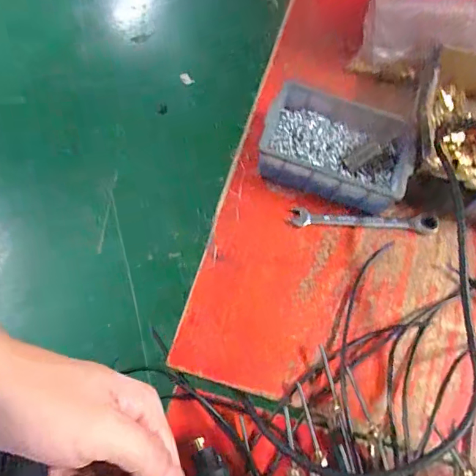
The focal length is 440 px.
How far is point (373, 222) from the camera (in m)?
0.449
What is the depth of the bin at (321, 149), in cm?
45.5
